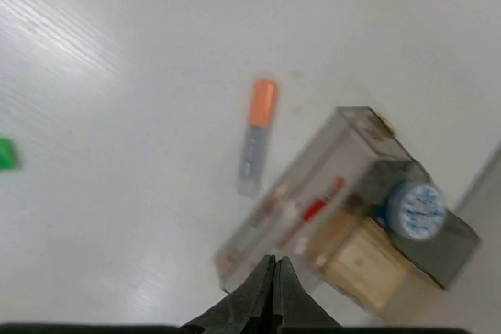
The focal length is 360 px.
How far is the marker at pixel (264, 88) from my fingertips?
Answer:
10.2 inches
